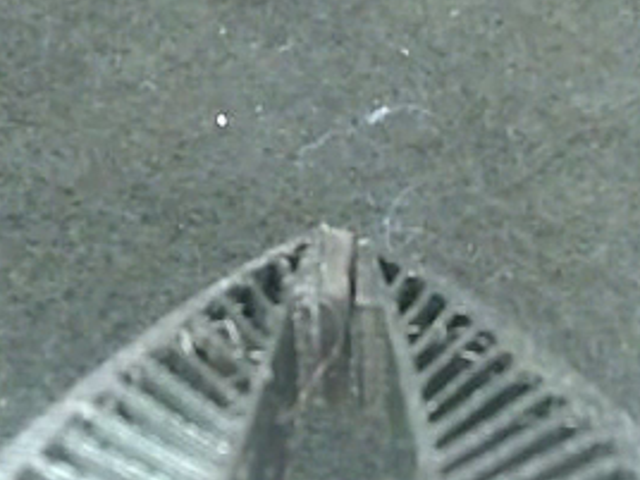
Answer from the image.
300 mm — is point (345, 462) closer than that to the camera?
Options: Yes | No
Answer: Yes
What's the depth of point (376, 58) in this frame?
Options: 36 mm | 151 mm | 93 mm | 58 mm
Answer: 151 mm
Given point (287, 297) and point (216, 180), return the one closer to the camera.
Options: point (287, 297) | point (216, 180)
Answer: point (287, 297)
How far from the camera would you say point (185, 228) is?
Options: 264 mm | 92 mm | 156 mm
Answer: 156 mm
Say whether point (545, 58) is located less than 200 mm from the camera that shot this.
Options: Yes | No
Answer: Yes
Estimate how far from the lens point (591, 8) is.
Options: 252 mm | 438 mm | 145 mm | 84 mm
Answer: 145 mm
What is the distance between point (185, 228) and point (545, 58), measured point to point?
Options: 56 mm | 100 mm
Answer: 56 mm
what is distance between point (287, 297) and point (216, 180)
Options: 33 mm | 53 mm
Answer: 33 mm
